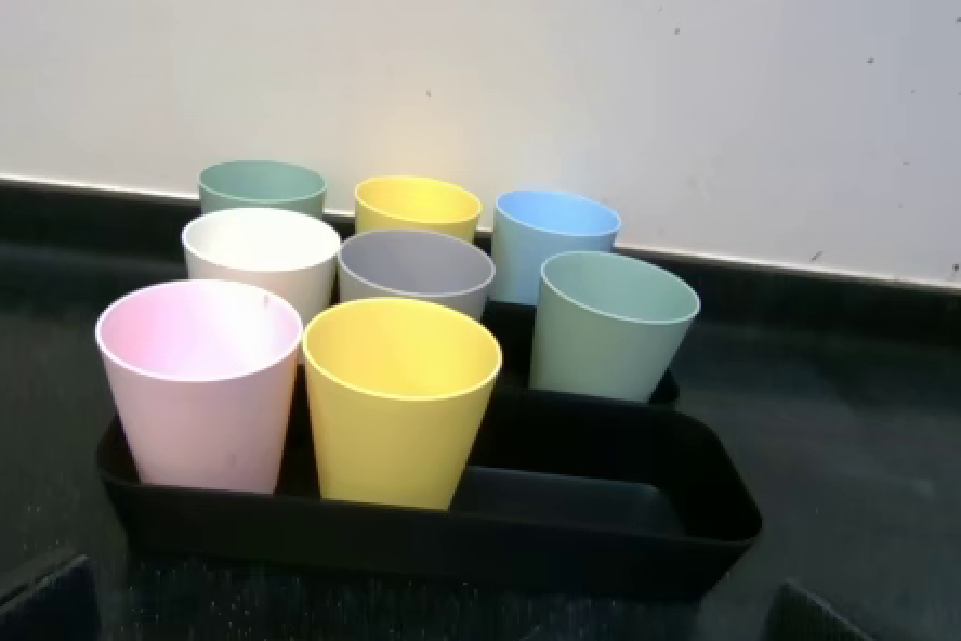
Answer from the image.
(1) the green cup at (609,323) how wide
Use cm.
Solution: 7 cm
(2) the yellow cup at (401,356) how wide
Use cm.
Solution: 6 cm
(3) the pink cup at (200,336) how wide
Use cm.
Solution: 6 cm
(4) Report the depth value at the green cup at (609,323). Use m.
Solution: 0.31 m
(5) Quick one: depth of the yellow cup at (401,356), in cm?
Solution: 29 cm
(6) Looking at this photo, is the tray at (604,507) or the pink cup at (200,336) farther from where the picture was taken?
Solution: the tray
